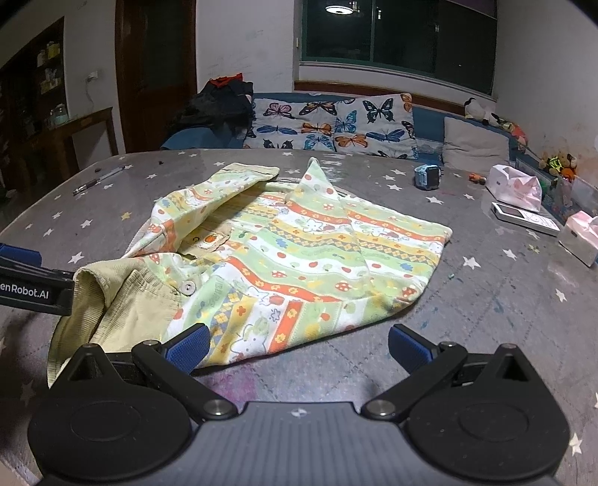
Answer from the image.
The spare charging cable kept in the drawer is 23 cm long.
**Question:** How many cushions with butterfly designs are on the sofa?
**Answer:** Two

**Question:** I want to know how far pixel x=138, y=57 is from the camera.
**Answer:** 170.3 cm

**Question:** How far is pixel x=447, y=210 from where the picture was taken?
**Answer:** 38.8 cm

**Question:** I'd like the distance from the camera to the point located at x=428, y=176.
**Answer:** 43.4 cm

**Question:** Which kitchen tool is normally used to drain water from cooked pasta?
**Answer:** A colander

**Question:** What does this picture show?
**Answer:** A robot gripper is in front of a table with a star-patterned grey cover, on which lies a crumpled, colourful patterned piece of fabric or clothing, with a blue sofa and cushions behind.

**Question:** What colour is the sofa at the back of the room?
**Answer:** The sofa is blue.

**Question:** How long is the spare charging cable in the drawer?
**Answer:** The spare charging cable is 23 cm long.

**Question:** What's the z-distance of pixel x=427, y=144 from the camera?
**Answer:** 178.9 cm

